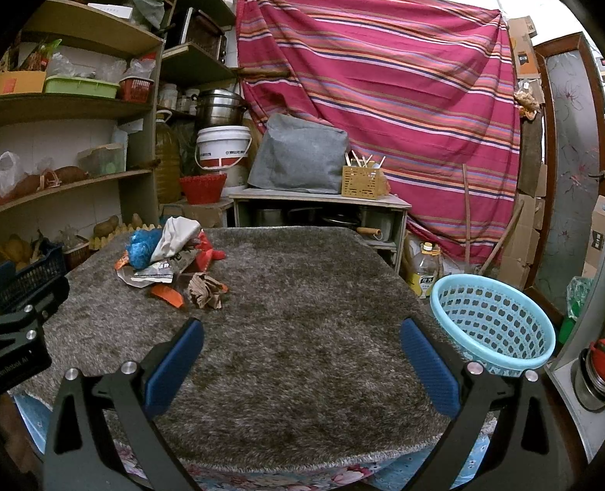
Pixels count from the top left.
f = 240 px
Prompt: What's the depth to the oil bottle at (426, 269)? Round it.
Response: 46 inches

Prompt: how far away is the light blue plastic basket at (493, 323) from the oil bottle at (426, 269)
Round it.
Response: 33 inches

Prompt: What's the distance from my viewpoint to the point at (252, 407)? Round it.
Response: 7 inches

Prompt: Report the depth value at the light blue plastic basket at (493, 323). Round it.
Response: 14 inches

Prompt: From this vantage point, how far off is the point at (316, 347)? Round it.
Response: 10 inches

